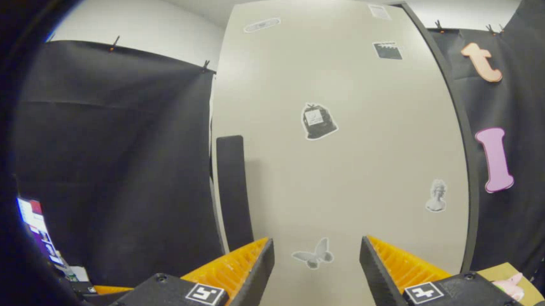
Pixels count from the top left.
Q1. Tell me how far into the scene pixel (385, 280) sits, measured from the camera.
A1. Looks like 70 millimetres.

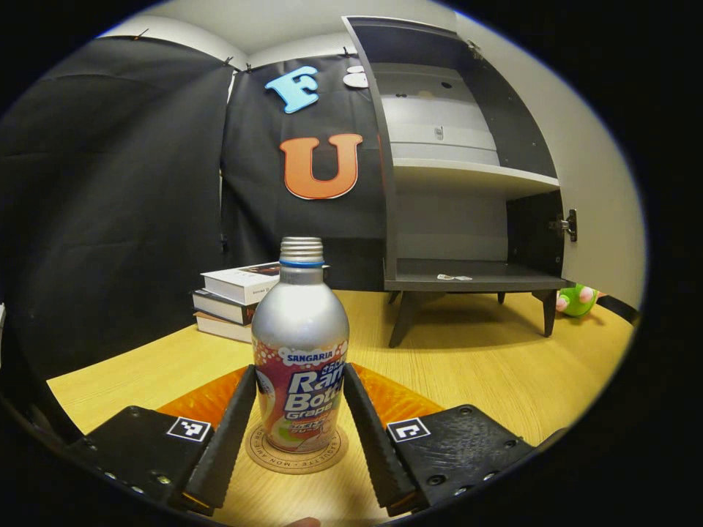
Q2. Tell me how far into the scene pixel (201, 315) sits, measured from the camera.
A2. Looks like 375 millimetres.

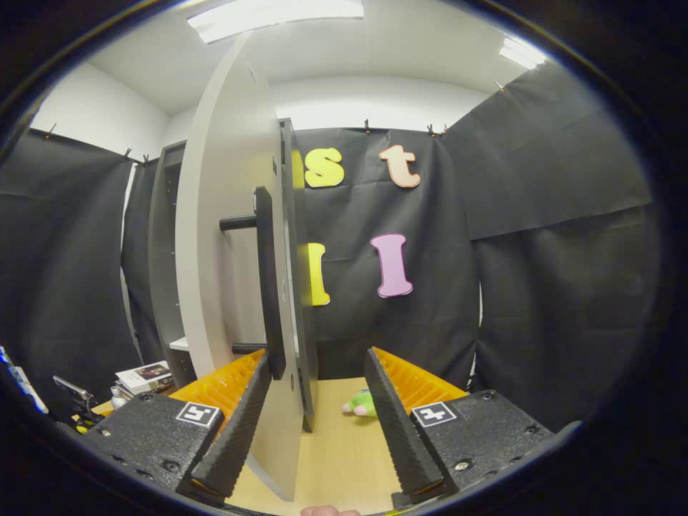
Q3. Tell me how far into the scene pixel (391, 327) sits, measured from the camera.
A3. Looks like 926 millimetres.

